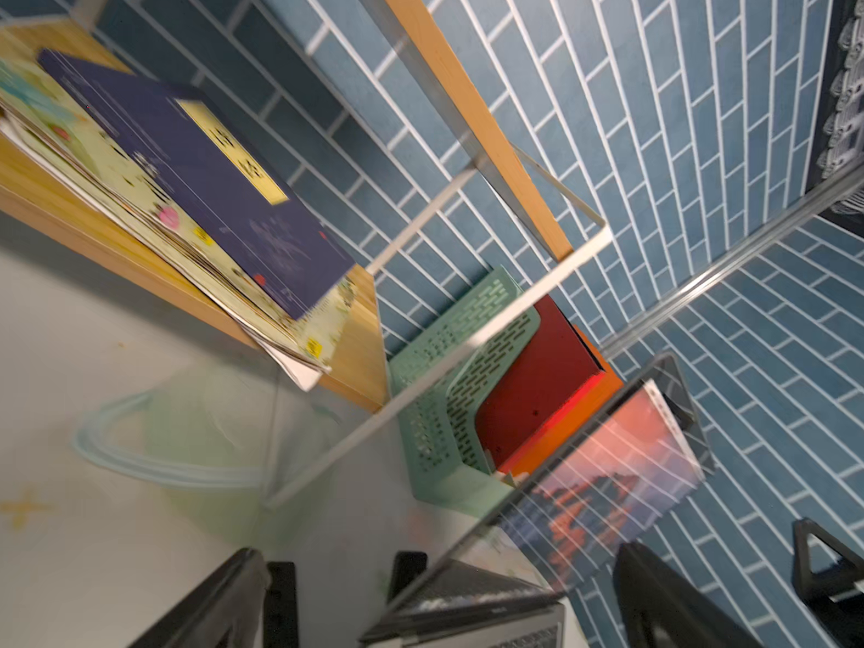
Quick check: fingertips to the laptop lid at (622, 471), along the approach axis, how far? Close to 10.4 centimetres.
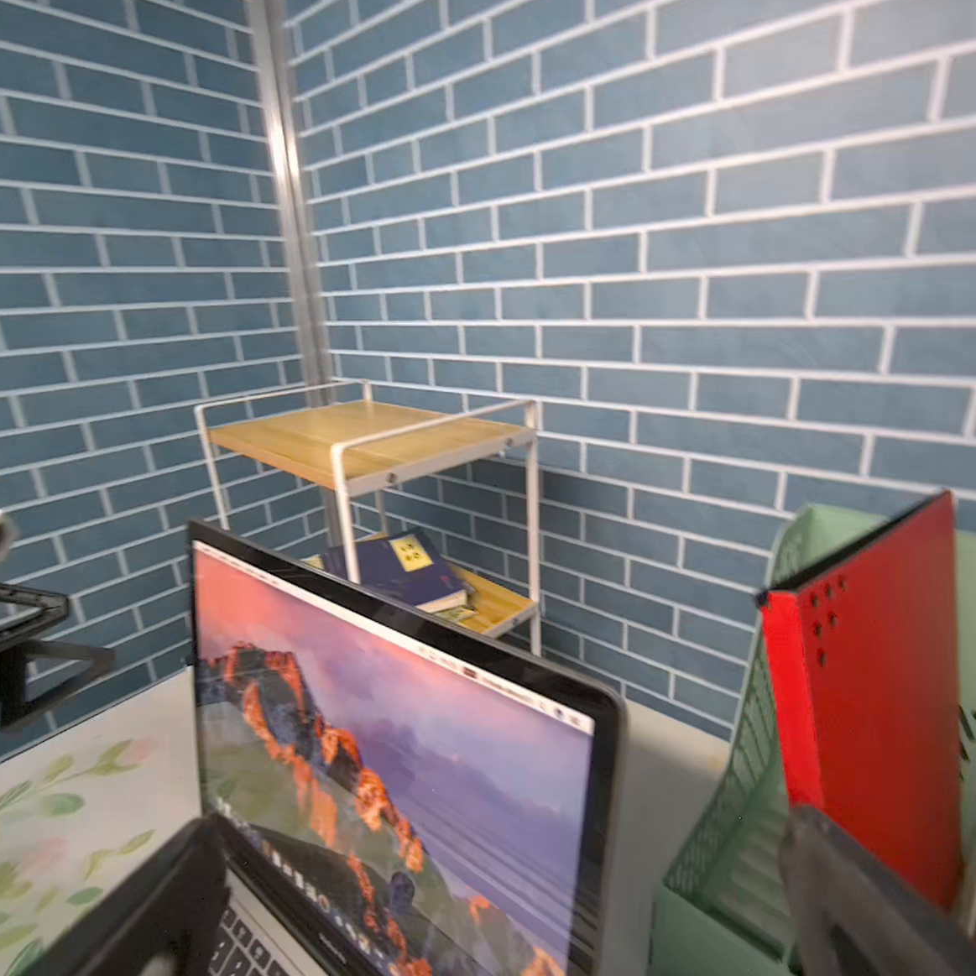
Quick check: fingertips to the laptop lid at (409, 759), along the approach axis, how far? Close to 13.8 centimetres.
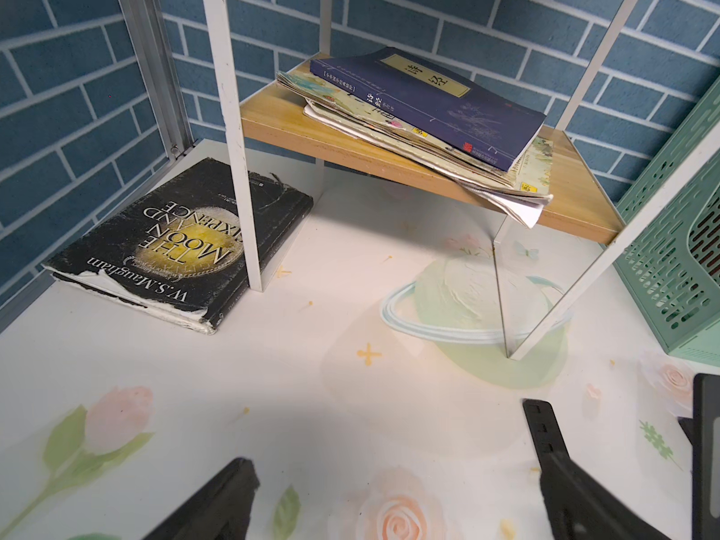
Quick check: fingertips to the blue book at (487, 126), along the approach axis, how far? Close to 20.6 centimetres.
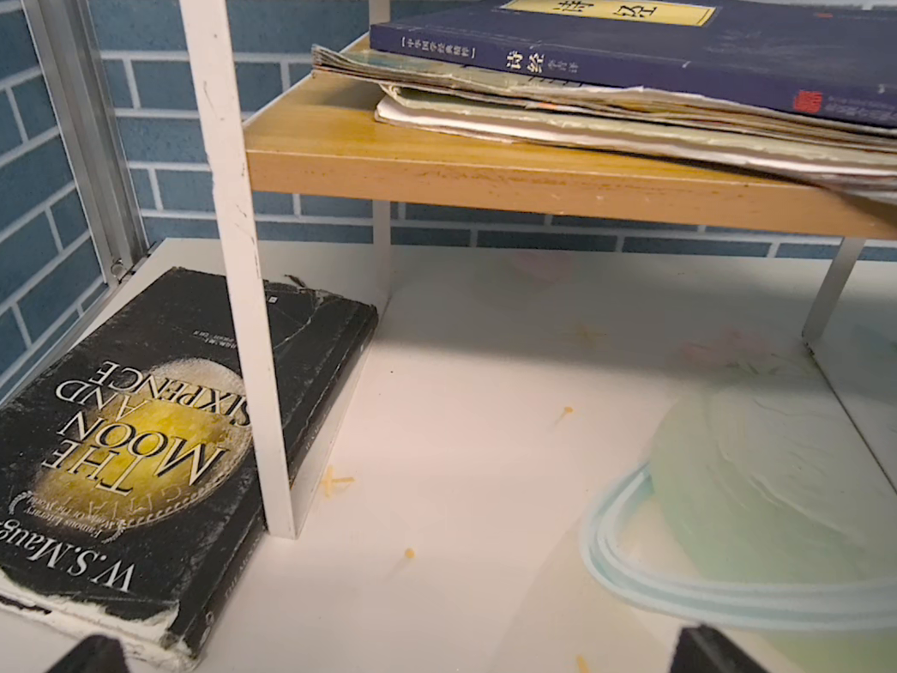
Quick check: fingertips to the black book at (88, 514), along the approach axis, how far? Close to 11.8 centimetres.
